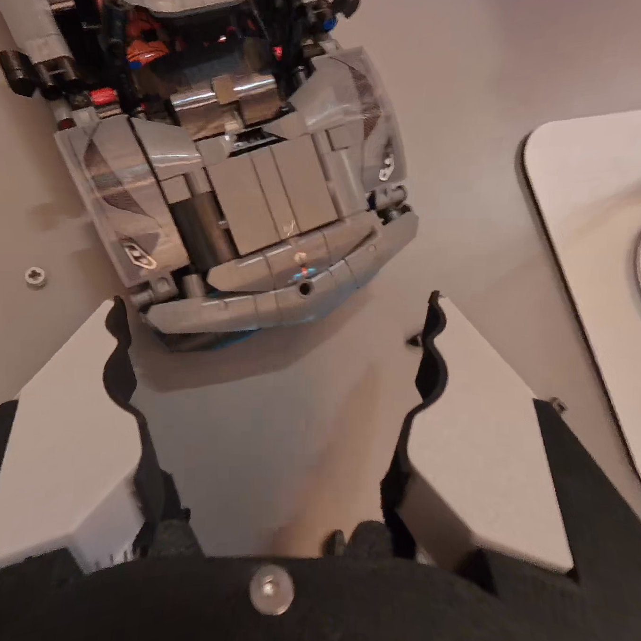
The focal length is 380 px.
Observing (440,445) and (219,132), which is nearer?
(440,445)

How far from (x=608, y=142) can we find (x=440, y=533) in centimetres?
28.4

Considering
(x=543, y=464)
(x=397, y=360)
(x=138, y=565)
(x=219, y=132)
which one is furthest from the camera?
(x=397, y=360)

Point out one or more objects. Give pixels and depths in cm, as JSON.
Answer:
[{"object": "grey lego car", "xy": [215, 148], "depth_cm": 12.8}]

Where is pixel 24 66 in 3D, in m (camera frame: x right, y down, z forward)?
(-0.098, -0.084, 0.116)

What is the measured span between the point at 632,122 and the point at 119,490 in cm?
34.4

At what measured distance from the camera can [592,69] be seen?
274 mm

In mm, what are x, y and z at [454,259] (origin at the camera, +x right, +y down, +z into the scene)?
(69, -32, 214)

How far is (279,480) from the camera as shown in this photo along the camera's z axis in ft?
0.539

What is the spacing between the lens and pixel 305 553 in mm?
162

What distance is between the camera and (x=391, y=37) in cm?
23.0

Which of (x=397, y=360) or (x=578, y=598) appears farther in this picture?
(x=397, y=360)

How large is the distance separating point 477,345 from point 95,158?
0.131 metres

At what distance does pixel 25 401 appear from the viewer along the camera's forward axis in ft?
0.245

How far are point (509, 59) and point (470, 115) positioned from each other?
54mm

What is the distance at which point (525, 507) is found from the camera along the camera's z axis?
68 millimetres

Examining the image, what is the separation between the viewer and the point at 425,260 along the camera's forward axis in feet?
0.684

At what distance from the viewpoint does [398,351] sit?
0.194m
